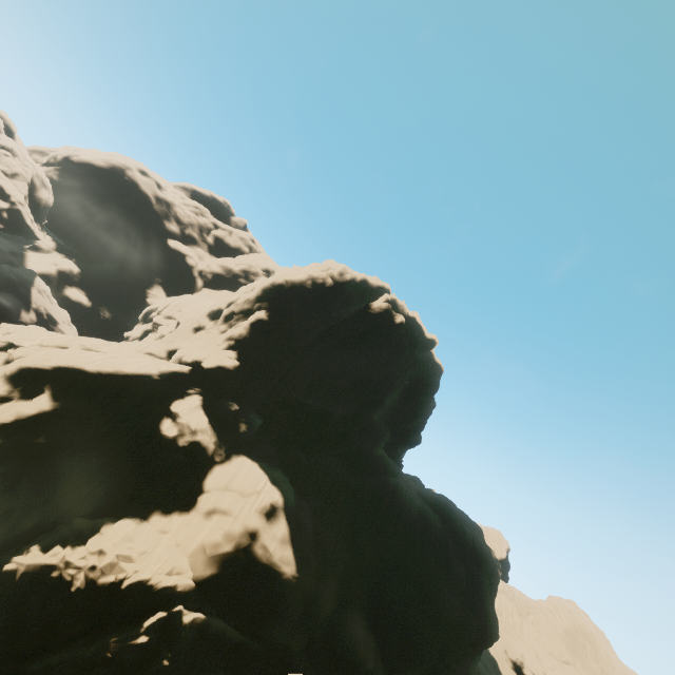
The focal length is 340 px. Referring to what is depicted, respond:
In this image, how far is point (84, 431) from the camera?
76.9ft

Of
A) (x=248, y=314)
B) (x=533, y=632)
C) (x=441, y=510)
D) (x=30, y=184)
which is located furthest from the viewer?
(x=533, y=632)

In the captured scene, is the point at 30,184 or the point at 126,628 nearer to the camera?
the point at 126,628

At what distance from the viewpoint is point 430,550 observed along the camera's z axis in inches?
1460

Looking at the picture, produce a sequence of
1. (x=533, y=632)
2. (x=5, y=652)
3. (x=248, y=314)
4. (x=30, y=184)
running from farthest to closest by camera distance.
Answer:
(x=533, y=632) → (x=30, y=184) → (x=248, y=314) → (x=5, y=652)

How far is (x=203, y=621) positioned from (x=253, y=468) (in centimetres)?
1010

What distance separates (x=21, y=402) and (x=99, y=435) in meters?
5.07

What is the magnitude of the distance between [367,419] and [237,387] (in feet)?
52.7

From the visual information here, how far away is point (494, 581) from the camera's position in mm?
38406

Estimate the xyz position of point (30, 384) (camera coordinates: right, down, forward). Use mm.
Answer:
(-21749, 3320, 23875)

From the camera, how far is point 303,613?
26.0 m

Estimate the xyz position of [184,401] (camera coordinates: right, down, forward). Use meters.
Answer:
(-12.87, 5.35, 28.30)

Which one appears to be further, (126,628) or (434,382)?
(434,382)

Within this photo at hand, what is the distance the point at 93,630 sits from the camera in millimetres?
19453

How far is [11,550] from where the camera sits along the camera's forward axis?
19234 millimetres

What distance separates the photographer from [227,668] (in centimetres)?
2366

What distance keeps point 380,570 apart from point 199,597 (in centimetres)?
1993

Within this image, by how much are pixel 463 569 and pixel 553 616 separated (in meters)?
63.7

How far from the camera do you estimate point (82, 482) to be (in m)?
23.0

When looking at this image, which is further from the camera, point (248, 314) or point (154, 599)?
point (248, 314)

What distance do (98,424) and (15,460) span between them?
4.62 meters

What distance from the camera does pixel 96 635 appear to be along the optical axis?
1906cm

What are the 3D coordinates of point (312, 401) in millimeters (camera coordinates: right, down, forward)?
(-2970, 7645, 40438)
